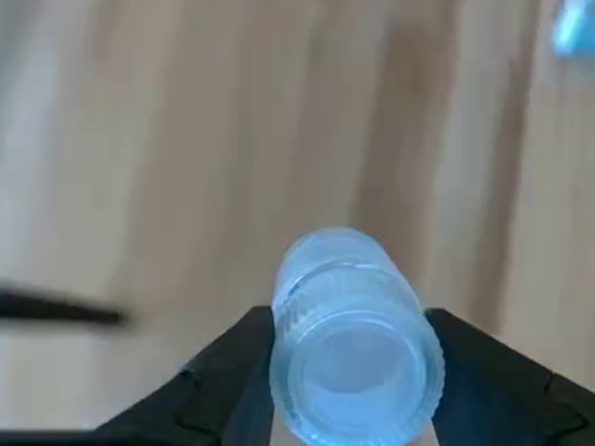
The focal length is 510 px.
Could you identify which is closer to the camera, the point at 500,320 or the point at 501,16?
the point at 500,320

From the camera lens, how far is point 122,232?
30.2 centimetres

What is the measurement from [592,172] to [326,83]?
0.16 metres

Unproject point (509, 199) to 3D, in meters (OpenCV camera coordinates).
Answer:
(0.116, -0.013, 0.274)

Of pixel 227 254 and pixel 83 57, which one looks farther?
pixel 83 57

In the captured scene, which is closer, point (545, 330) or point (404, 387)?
point (404, 387)

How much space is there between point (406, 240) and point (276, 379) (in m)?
0.20

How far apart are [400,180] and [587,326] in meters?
0.12

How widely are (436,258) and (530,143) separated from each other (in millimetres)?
84

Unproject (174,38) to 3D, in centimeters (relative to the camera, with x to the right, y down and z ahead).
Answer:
(-7.7, -11.6, 32.7)

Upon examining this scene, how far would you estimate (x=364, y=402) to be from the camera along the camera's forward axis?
0.09 metres

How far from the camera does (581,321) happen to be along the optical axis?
25.5cm

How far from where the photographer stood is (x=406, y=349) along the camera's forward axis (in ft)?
0.28

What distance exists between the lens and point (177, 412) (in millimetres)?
62

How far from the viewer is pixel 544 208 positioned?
0.27m

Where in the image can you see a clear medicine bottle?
(353, 357)

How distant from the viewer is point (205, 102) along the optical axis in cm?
31.4

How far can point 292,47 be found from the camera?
0.31 meters
